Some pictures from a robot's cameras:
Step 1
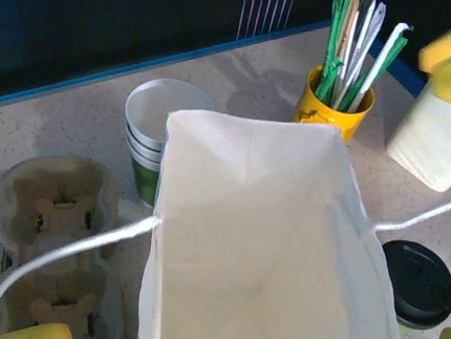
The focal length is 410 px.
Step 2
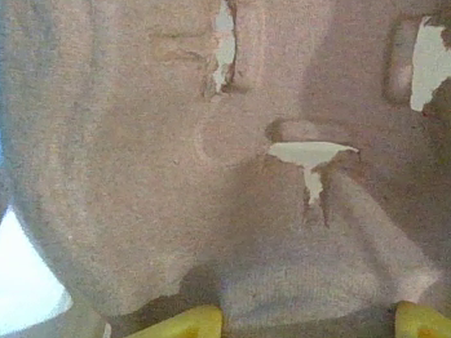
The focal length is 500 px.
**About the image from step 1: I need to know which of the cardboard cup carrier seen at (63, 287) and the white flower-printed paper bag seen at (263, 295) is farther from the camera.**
The white flower-printed paper bag.

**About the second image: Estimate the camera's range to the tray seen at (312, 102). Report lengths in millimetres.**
~123 mm.

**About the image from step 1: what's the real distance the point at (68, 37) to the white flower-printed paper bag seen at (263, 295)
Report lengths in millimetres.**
~432 mm.

